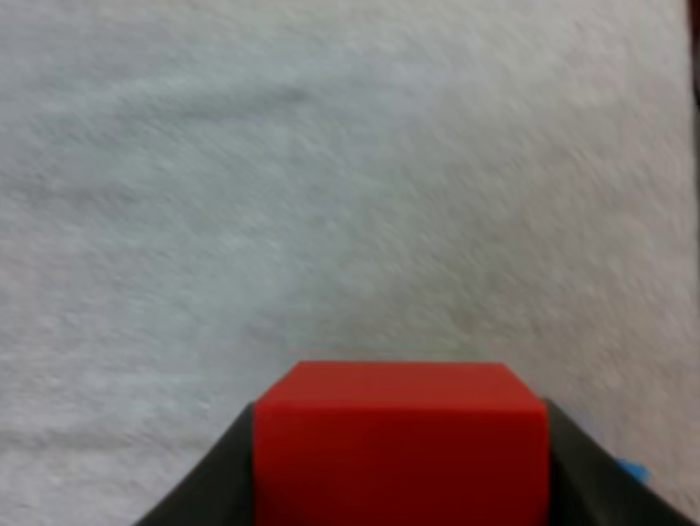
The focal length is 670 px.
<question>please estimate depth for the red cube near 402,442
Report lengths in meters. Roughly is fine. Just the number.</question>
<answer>0.10</answer>
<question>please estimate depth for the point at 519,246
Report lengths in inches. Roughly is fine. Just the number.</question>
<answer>13</answer>
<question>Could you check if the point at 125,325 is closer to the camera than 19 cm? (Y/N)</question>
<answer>N</answer>
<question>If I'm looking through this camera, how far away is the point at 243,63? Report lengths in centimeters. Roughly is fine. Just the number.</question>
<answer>33</answer>
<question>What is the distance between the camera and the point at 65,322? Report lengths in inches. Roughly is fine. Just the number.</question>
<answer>12</answer>
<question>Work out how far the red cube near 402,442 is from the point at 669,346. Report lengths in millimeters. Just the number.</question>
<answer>279</answer>
